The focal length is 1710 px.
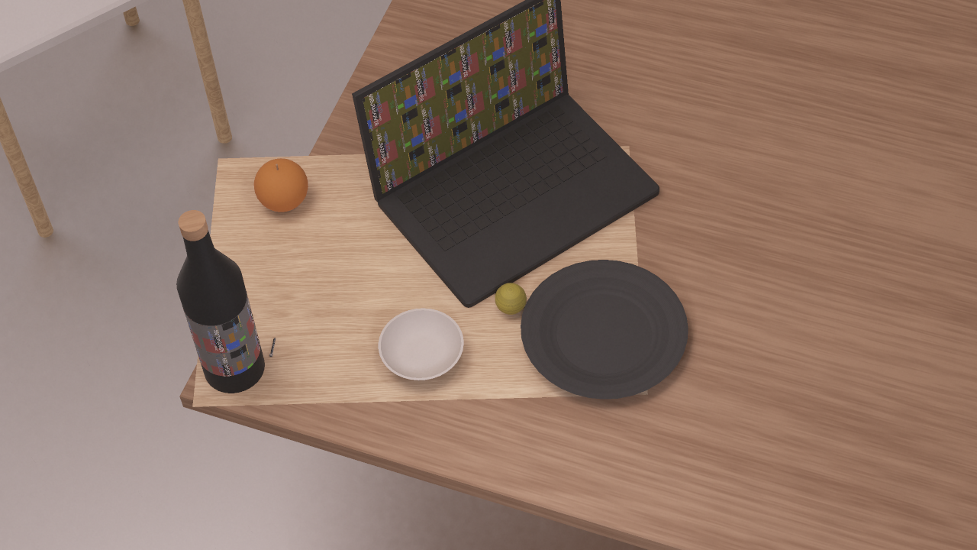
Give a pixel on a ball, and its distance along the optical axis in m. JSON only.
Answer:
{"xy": [511, 299], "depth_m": 2.128}

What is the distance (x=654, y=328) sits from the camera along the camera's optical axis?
213.2 cm

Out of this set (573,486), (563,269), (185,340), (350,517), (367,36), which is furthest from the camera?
(367,36)

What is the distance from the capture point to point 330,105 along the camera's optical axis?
331.4 cm

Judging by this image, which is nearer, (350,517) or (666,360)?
(666,360)

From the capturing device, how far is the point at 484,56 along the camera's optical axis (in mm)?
2203

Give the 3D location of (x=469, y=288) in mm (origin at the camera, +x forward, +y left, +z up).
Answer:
(2169, 24, -17)

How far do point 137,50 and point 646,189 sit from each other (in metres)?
1.514

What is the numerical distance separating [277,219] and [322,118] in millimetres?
1065

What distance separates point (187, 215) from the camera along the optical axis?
6.185 ft

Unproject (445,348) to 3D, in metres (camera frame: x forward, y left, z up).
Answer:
(2.126, 0.054, -0.091)

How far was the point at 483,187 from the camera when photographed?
2262mm

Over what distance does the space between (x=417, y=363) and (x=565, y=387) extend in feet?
0.616

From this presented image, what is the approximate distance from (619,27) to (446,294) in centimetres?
51.4

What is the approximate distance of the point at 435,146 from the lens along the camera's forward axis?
2255 millimetres

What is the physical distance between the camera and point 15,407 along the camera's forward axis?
9.654ft

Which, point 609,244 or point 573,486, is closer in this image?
point 573,486

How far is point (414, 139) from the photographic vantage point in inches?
87.46

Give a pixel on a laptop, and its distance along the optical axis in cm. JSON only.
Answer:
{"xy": [493, 153], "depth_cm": 229.4}
